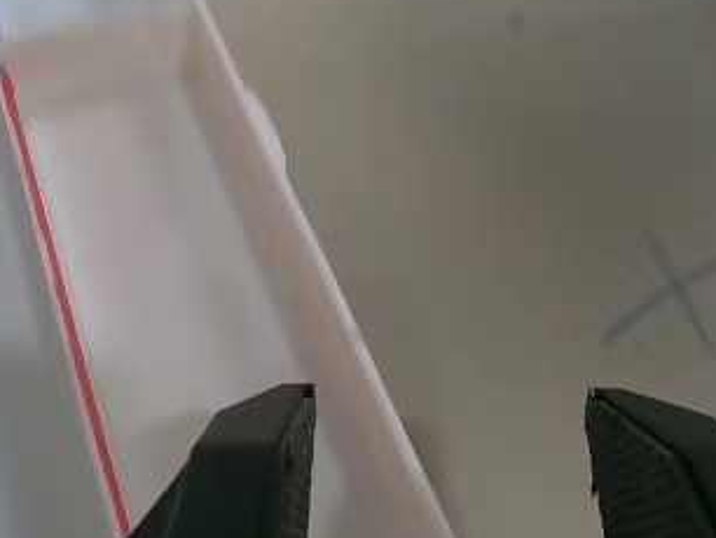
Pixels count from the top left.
Looking through the camera, the surface at (263, 356) is about 6.2 in away.
The surface at (171, 101) is more remote from the camera than the surface at (263, 359) by 1.2 in.
From where the picture was taken, the surface at (143, 457) is about 5.4 in away.
The surface at (115, 389) has a depth from the camera of 5.7 in.
The surface at (43, 249) has a depth from the camera of 6.0 in.
